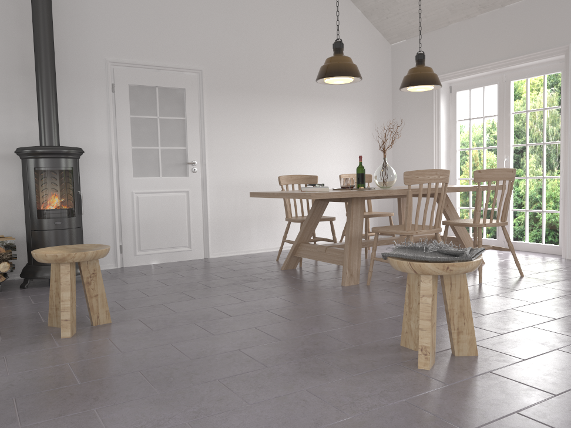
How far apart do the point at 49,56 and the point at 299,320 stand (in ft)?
10.5

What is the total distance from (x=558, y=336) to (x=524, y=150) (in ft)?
11.4

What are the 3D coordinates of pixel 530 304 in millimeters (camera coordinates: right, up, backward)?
(1600, -590, -3381)

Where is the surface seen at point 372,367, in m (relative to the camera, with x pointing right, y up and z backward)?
(0.39, -0.69, -2.33)

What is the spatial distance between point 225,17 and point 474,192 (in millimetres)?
3561

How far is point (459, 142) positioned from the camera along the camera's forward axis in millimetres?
6436

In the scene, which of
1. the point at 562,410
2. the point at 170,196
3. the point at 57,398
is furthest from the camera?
the point at 170,196

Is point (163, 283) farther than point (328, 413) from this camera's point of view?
Yes

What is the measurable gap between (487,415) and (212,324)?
1.72 m

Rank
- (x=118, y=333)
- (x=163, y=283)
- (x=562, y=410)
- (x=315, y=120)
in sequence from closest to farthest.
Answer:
(x=562, y=410) < (x=118, y=333) < (x=163, y=283) < (x=315, y=120)

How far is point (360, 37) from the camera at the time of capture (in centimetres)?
679

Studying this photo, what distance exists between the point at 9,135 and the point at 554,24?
17.3 feet

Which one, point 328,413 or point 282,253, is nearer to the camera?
point 328,413

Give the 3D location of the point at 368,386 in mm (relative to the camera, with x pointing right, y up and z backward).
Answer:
(337, -706, -2120)

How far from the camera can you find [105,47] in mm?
5147

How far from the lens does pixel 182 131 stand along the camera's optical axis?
5.62 metres

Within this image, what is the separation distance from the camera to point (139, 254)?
5.41m

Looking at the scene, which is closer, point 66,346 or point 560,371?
point 560,371

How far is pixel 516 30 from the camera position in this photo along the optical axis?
17.9 feet

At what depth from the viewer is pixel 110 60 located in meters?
5.17

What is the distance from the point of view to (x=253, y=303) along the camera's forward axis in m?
3.60

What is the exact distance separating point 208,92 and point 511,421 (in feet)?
15.5

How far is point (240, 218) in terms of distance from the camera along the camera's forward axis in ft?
19.7
